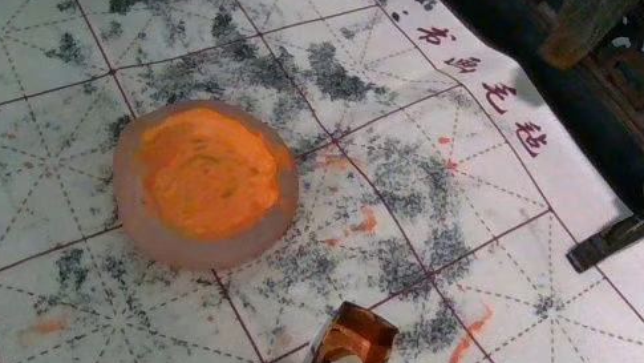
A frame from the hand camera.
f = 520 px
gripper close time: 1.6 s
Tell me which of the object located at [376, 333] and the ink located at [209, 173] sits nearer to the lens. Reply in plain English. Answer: the object located at [376, 333]
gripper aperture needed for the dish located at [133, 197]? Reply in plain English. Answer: Around 0.093 metres across.
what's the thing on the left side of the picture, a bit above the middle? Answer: a shallow dish of orange paint
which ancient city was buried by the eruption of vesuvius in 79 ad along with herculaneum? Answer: pompeii
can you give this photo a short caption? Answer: orange paint on a stained calligraphy mat
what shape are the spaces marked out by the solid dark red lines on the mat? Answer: squares
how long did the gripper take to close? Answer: 1.6 s
